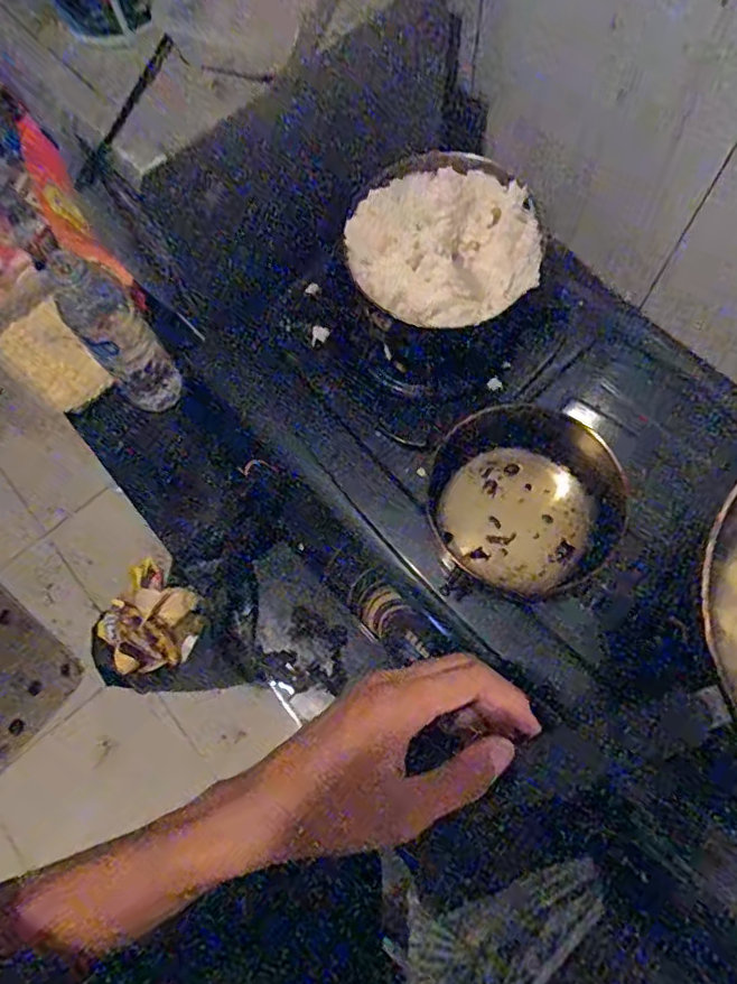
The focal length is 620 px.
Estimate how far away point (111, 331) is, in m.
0.61
